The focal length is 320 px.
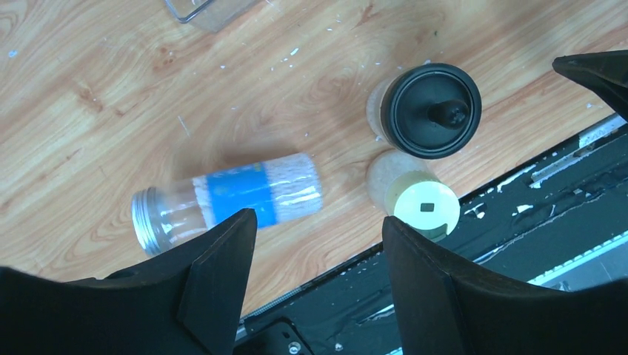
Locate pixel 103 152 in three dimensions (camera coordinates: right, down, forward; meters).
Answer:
(-0.224, -0.029, 0.328)

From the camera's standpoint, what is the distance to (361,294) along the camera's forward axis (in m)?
0.360

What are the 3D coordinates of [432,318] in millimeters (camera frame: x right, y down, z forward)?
(29, 36, 83)

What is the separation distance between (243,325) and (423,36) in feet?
1.207

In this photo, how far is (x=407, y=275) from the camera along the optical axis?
0.349 feet

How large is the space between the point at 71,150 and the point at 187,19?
0.183m

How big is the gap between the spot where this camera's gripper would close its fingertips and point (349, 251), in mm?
209

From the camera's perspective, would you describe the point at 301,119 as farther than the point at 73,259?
No

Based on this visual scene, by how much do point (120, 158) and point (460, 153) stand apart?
13.71 inches

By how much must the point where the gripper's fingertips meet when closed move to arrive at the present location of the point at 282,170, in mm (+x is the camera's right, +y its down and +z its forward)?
(-32, -28, 134)

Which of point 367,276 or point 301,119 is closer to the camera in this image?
point 301,119

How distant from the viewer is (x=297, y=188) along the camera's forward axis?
28.1 cm

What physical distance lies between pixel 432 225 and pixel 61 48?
1.225 feet

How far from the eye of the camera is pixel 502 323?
5.2cm

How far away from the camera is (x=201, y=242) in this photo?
0.333 feet

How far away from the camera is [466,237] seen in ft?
1.117

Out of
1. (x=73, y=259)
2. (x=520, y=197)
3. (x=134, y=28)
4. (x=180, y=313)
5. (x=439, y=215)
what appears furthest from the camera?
(x=73, y=259)

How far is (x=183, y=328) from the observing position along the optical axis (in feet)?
0.245

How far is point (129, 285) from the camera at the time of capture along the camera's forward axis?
0.060 metres

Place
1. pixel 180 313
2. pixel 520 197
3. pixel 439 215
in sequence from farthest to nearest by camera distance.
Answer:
pixel 520 197
pixel 439 215
pixel 180 313

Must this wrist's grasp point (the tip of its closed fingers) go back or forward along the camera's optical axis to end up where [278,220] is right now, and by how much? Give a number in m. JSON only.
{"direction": "forward", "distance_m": 0.142}

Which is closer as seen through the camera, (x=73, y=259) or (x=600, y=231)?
(x=600, y=231)

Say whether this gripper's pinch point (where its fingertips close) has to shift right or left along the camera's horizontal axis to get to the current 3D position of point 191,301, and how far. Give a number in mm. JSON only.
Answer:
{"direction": "left", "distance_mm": 31}

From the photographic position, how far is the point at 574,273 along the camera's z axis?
345 mm

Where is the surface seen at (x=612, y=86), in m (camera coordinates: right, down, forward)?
(0.161, -0.052, 0.175)

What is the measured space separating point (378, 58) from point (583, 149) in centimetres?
22.6

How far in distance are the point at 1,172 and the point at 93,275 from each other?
0.472 ft
